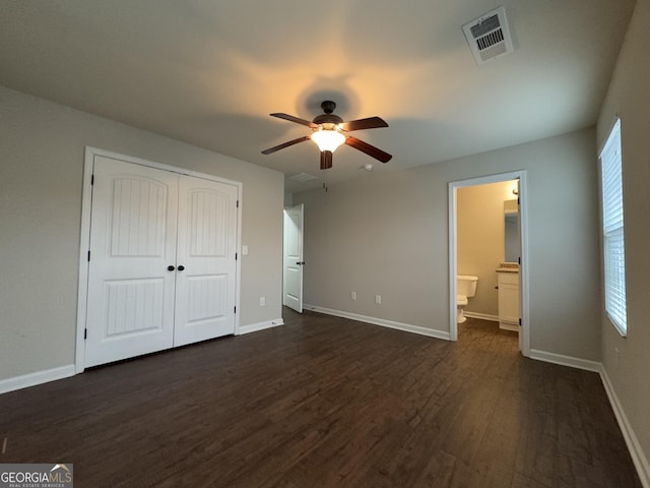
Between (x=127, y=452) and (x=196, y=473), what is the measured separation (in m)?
0.47

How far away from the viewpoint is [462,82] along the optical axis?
2010 mm

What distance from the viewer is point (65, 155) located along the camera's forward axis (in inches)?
94.7

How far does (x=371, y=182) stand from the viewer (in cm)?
440

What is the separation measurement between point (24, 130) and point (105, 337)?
6.25 feet

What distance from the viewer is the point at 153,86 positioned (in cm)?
212

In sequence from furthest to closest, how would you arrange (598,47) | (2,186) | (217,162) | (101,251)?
(217,162)
(101,251)
(2,186)
(598,47)

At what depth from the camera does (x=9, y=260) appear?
2137 mm

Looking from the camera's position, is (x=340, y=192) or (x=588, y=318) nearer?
(x=588, y=318)

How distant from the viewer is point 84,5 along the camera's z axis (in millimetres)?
1437

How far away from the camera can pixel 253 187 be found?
389cm

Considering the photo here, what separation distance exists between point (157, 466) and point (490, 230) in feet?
16.8

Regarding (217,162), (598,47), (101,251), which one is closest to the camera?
(598,47)

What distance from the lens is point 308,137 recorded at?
2.28 m

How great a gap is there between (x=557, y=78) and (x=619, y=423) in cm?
238

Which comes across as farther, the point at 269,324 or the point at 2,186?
the point at 269,324

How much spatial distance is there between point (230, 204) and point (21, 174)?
6.07 feet

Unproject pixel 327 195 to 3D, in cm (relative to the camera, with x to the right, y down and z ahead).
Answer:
(5, -90, 503)

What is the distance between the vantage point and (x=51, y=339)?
7.60 feet

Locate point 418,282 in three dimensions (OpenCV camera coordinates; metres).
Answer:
(1.33, 0.54, 3.83)

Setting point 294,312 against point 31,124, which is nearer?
point 31,124

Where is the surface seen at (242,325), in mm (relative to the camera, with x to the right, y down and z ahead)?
(-1142, 1128, 3725)

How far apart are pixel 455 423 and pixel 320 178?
376cm
